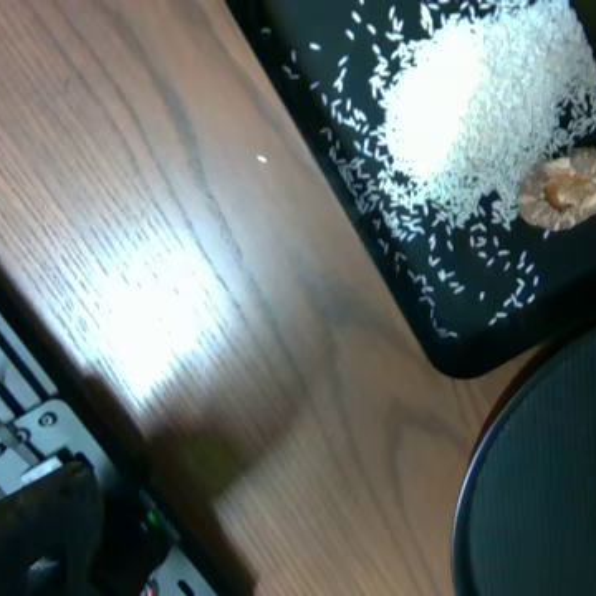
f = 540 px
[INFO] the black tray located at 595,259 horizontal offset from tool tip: 157 millimetres to the right
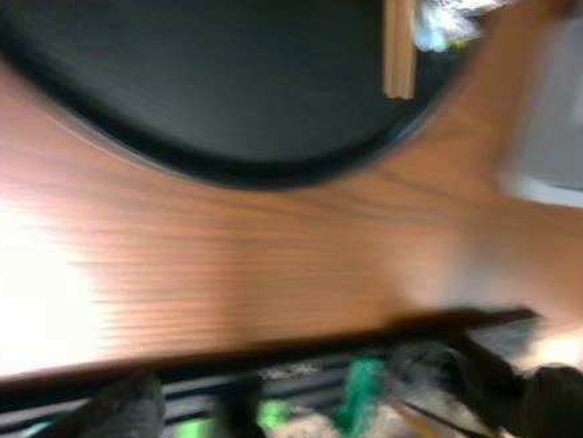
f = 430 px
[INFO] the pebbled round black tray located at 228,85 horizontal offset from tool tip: 68 millimetres to the left
